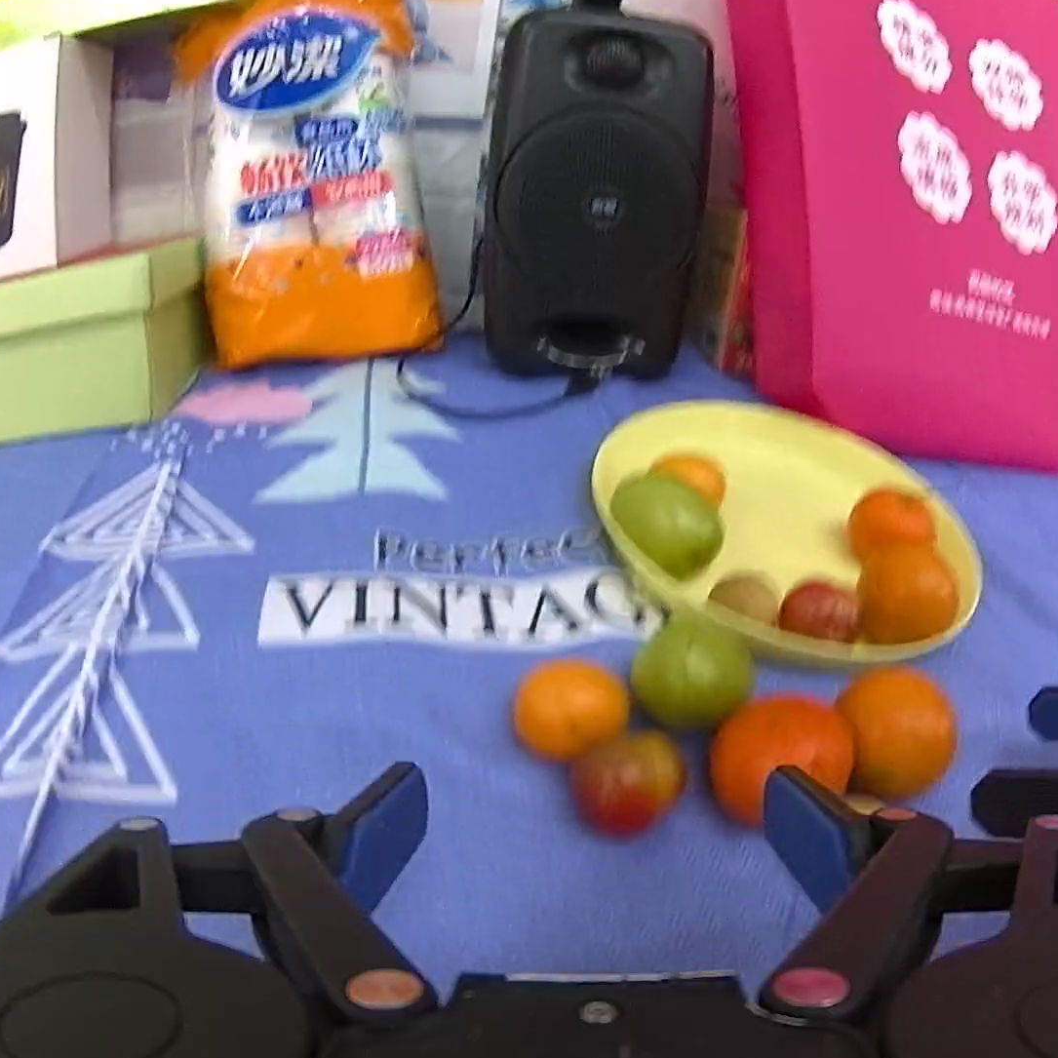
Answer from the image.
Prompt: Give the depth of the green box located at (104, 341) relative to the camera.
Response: ~11.9 in

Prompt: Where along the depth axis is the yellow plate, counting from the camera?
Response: ~14.9 in

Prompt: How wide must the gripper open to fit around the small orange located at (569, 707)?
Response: ~1.4 in

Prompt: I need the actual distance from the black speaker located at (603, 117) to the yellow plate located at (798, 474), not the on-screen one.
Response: ~9.0 in

